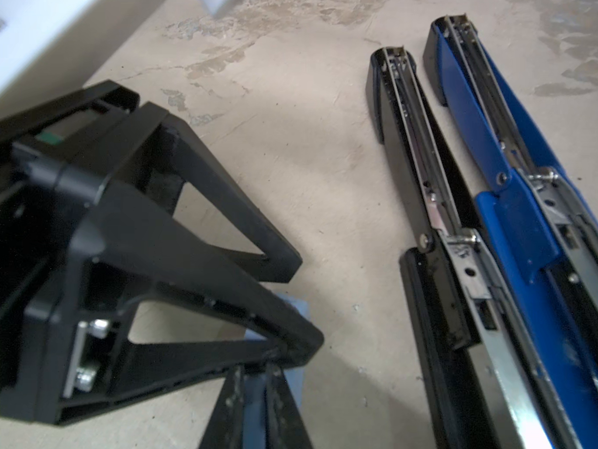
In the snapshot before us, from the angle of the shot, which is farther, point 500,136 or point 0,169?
point 500,136

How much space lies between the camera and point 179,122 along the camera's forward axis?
0.106 metres

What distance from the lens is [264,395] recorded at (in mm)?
97

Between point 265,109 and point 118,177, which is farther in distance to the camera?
point 265,109

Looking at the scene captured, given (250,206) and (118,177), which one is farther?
(250,206)

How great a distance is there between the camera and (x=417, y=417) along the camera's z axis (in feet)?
0.414

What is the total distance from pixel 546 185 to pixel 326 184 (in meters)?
0.100

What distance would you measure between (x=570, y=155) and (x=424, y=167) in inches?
3.83

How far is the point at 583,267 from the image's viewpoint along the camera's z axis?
13.2 cm

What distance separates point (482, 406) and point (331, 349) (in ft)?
0.180

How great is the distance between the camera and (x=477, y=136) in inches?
6.96

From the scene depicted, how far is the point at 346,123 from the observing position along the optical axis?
0.215 metres

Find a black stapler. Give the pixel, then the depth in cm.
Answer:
[426, 214], 14.6 cm

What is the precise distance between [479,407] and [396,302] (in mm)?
46

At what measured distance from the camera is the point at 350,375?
133 millimetres

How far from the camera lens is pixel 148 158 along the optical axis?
93mm

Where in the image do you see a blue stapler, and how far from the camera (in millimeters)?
(512,214), 152 millimeters

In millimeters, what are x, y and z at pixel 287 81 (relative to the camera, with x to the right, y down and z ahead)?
(-11, -111, 244)

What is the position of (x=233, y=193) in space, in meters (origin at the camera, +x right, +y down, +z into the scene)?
(-0.026, -0.012, 0.113)

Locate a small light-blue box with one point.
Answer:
[295, 381]
